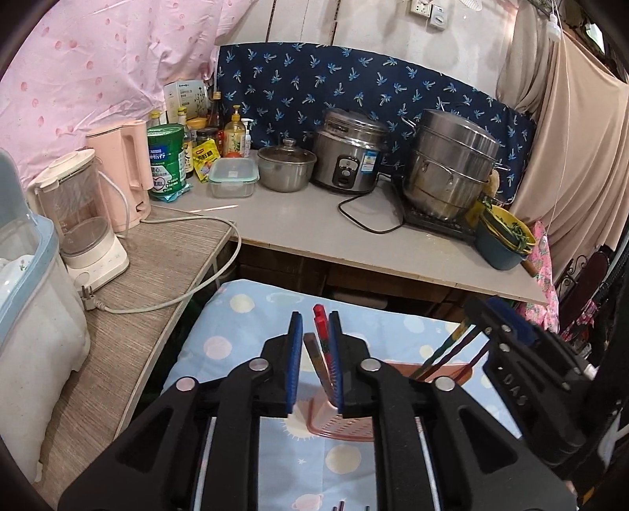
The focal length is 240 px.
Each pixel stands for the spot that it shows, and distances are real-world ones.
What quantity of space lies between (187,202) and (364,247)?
1.640ft

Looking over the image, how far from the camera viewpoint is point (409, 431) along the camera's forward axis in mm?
44

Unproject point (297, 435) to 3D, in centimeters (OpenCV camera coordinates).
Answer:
(-2.6, 25.5, 27.1)

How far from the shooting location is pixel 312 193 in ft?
2.487

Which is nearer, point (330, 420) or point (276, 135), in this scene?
point (330, 420)

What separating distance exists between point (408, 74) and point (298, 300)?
0.907 metres

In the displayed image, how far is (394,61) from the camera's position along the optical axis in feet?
2.189

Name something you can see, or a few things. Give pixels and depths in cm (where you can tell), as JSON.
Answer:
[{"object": "basket", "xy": [342, 425], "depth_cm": 22.8}, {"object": "brown chopstick", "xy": [313, 354]}, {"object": "blender", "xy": [79, 220]}, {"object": "pink kettle", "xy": [122, 173], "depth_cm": 36.5}]

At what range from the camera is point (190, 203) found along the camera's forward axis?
1.987ft

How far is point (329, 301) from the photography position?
0.482 metres

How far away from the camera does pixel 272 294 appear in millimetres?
473

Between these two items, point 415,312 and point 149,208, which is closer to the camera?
point 149,208

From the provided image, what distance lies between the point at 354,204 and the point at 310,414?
61.0 centimetres

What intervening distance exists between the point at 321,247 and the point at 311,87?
2.272 feet

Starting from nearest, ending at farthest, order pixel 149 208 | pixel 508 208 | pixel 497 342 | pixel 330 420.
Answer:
pixel 497 342 < pixel 330 420 < pixel 149 208 < pixel 508 208

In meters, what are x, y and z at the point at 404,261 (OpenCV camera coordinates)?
(0.221, 0.015, 0.571)

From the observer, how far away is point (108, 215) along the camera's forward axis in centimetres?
35.3

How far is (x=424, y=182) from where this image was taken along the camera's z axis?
2.145 feet
